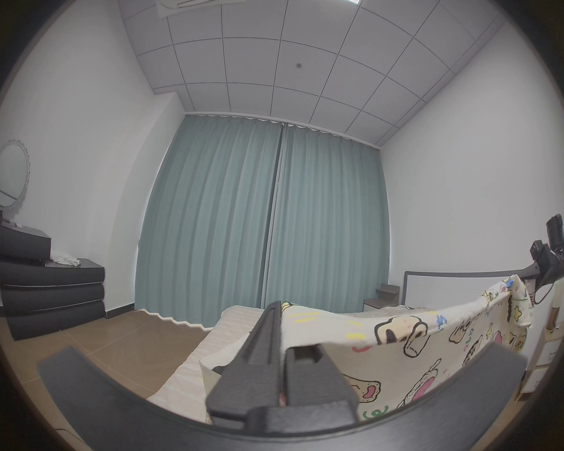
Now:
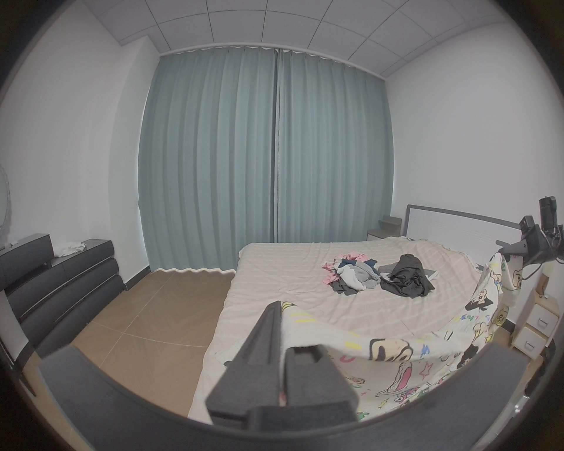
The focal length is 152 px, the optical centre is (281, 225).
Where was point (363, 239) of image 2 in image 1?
[358, 309]
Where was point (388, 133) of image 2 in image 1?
[384, 200]
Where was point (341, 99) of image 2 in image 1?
[337, 170]
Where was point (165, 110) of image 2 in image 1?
[180, 165]
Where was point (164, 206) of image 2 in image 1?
[161, 252]
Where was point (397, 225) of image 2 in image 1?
[395, 294]
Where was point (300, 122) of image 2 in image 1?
[297, 192]
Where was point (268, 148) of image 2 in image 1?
[265, 215]
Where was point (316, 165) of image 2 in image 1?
[310, 233]
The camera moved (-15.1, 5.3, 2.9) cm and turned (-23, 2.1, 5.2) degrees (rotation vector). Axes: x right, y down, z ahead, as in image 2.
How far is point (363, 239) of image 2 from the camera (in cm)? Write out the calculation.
In image 1: (358, 309)
Lens distortion: too large to triangulate
Depth by eye ≈ 200.5 cm
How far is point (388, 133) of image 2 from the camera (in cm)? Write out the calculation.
In image 1: (384, 200)
Lens distortion: too large to triangulate
Depth by eye ≈ 173.1 cm
